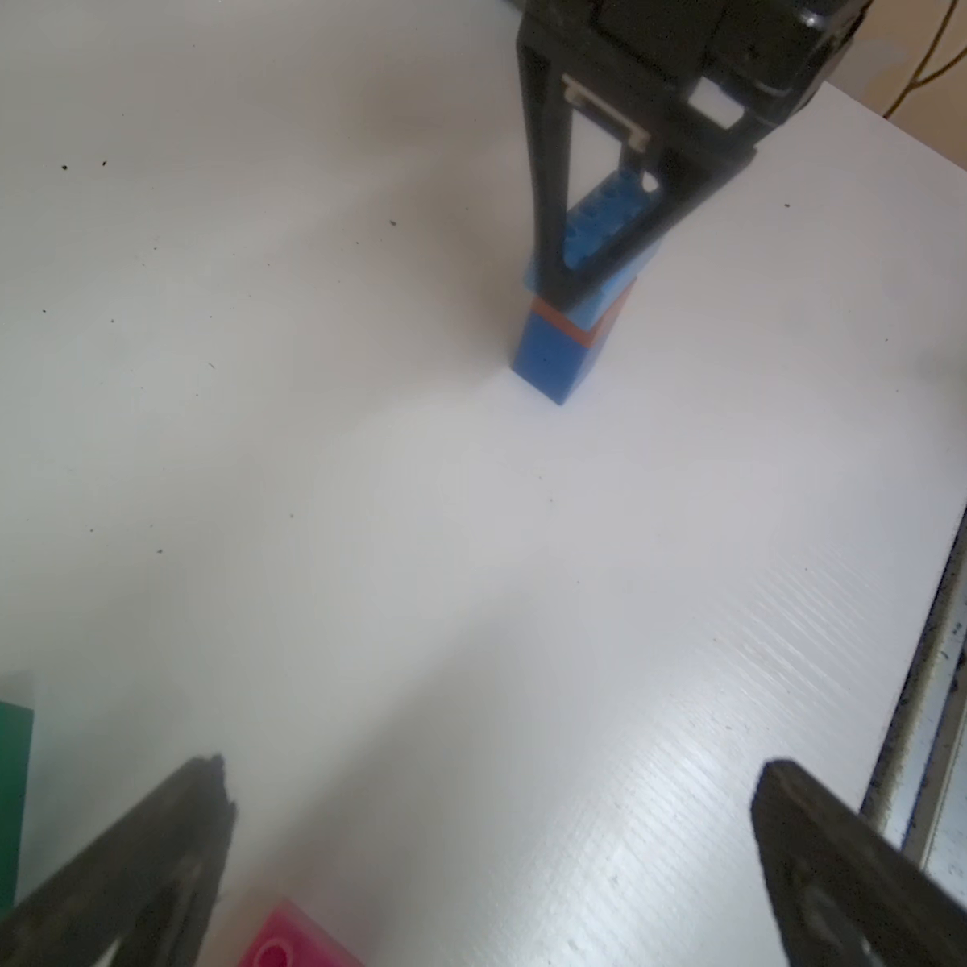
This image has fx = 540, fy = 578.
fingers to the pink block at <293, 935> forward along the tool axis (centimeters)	1.7
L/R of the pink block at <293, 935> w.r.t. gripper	left
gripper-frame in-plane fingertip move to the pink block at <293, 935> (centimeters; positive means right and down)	-5.4, 8.2
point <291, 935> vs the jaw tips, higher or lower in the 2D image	lower
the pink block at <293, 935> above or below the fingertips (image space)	below
